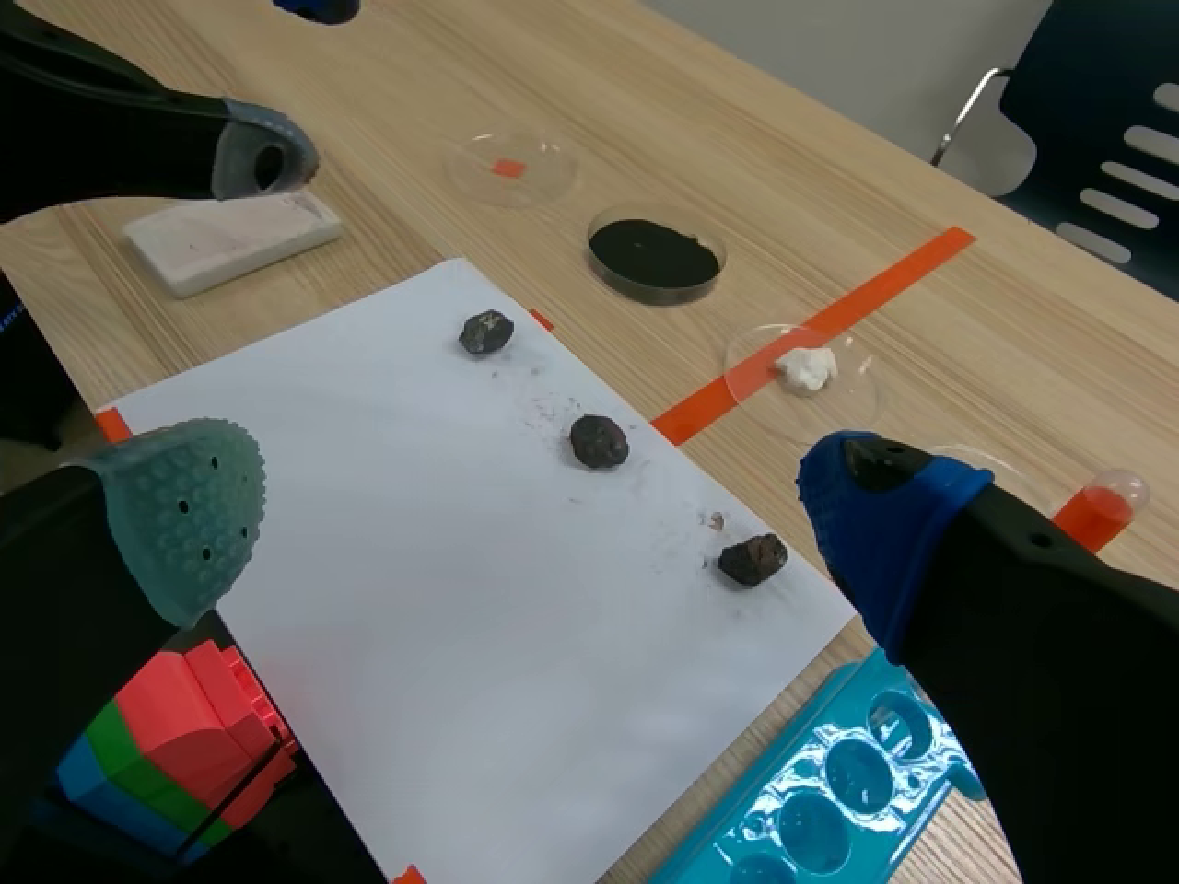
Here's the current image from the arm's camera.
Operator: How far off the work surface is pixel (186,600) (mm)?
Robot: 187mm
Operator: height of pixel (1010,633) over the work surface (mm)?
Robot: 216mm
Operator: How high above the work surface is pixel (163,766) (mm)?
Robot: 17mm
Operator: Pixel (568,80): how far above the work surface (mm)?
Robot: 0mm
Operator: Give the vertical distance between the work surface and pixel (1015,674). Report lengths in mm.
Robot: 213mm
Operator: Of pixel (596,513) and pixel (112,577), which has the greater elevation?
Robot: Pixel (112,577)
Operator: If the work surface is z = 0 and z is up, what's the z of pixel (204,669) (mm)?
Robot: 20mm
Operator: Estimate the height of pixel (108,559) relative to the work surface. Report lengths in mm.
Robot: 203mm
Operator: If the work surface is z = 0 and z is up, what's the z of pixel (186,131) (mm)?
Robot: 178mm
